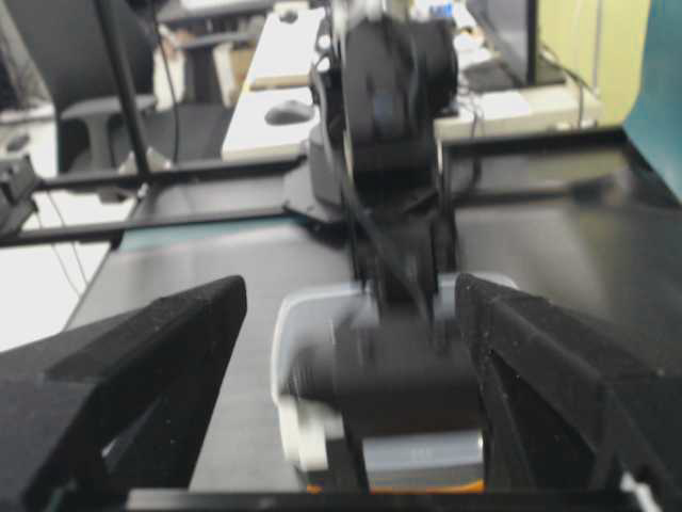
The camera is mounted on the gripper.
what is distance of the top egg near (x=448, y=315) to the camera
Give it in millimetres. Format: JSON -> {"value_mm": null}
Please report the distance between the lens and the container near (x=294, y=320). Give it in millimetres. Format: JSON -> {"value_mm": 583}
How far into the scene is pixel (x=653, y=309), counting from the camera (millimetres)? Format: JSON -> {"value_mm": 644}
